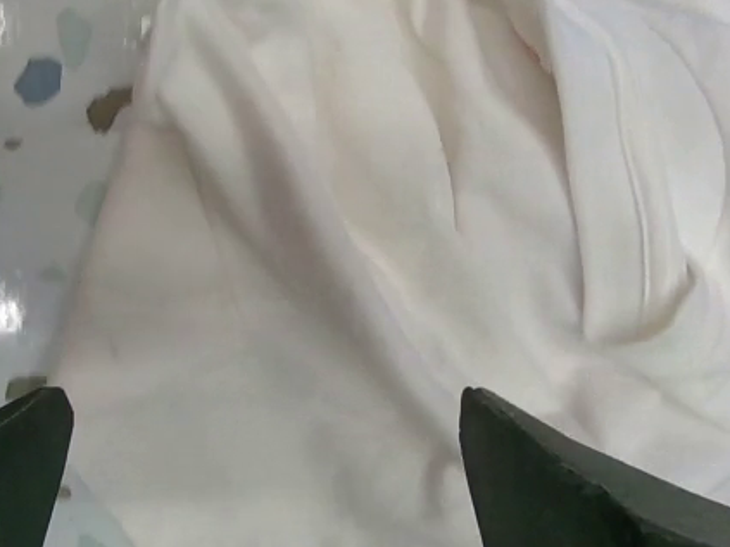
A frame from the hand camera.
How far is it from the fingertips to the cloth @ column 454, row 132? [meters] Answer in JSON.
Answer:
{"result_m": 0.134}
